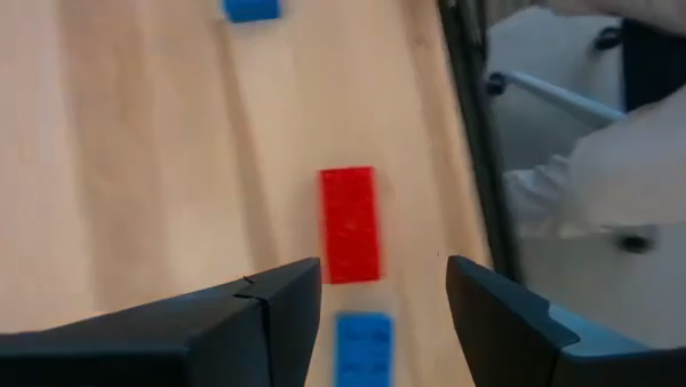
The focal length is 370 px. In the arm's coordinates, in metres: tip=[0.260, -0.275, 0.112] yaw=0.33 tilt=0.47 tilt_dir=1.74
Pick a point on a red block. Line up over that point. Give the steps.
Red block: pixel (349, 188)
Going straight down, the gripper lands at: (356, 263)
Gap right in the picture ≈ -0.004 m
Gap up in the picture ≈ 0.041 m
Picture right, in the arm's axes = (cos(yaw), sin(yaw)) = (cos(0.33), sin(0.33)) = (0.946, 0.324)
Picture up, in the arm's axes = (-sin(yaw), cos(yaw)) = (-0.324, 0.946)
Move = gap right × picture right + gap up × picture up = -0.004 × (0.946, 0.324) + 0.041 × (-0.324, 0.946) = (-0.017, 0.037) m
New position = tip + move = (0.260, -0.275) + (-0.017, 0.037) = (0.243, -0.238) m
Distance to move = √((-0.017)² + 0.037²) = 0.041 m
Lined up to begin with (within 0.02 m)? 0.041 ≥ 0.02, so no
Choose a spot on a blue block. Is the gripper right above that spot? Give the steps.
Blue block: pixel (364, 360)
Going straight down, the gripper lands at: (356, 263)
Gap right in the picture ≈ 0.004 m
Gap up in the picture ≈ -0.052 m
Picture right, in the arm's axes = (cos(yaw), sin(yaw)) = (cos(0.33), sin(0.33)) = (0.946, 0.324)
Picture up, in the arm's axes = (-sin(yaw), cos(yaw)) = (-0.324, 0.946)
Move = gap right × picture right + gap up × picture up = 0.004 × (0.946, 0.324) + (-0.052) × (-0.324, 0.946) = (0.021, -0.048) m
New position = tip + move = (0.260, -0.275) + (0.021, -0.048) = (0.281, -0.323) m
Distance to move = √(0.021² + (-0.048)²) = 0.052 m
Lined up (within 0.02 m)? 0.052 ≥ 0.02, so no
